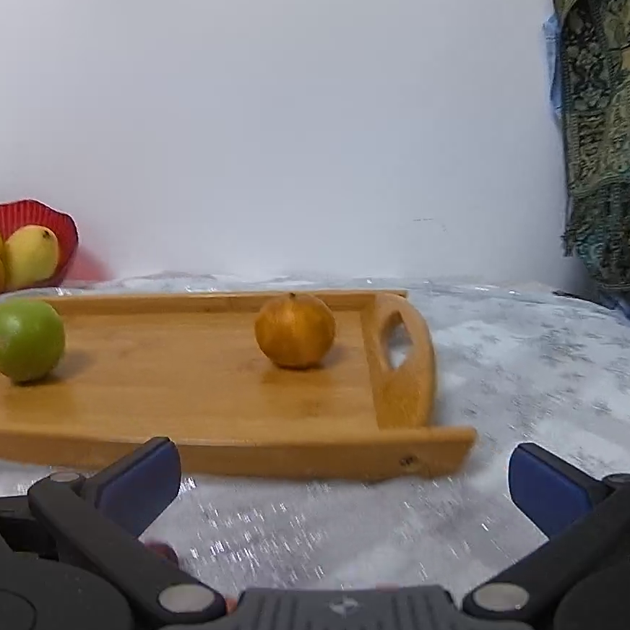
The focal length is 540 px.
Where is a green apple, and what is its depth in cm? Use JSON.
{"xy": [26, 338], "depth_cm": 31.5}
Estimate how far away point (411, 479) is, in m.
0.251
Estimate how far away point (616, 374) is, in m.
0.377
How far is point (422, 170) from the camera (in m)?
0.760
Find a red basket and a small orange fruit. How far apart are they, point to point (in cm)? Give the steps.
Red basket: pixel (3, 250), depth ≈ 55.3 cm
Small orange fruit: pixel (295, 331), depth ≈ 34.4 cm
Gap in the image plane ≈ 39.1 cm
Depth gap = 55.3 − 34.4 = 20.9 cm
Distance = √(gap in the image plane² + depth gap²) = √(39.1² + 20.9²) = 44.3 cm
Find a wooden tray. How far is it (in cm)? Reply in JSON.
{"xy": [180, 410], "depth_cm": 30.7}
